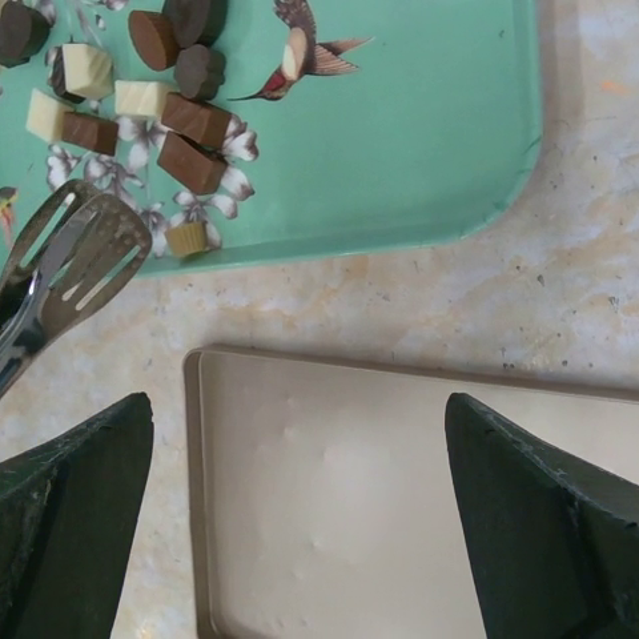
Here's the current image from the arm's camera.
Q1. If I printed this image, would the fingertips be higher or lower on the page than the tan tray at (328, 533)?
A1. Higher.

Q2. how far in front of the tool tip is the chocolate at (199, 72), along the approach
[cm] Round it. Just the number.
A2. 21

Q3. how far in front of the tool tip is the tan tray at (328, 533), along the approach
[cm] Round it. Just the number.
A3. 4

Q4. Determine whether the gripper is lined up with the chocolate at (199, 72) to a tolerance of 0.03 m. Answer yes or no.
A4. No.

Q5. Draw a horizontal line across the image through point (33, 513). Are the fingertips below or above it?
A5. Above.

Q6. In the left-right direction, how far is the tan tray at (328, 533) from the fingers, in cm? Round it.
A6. 1 to the right

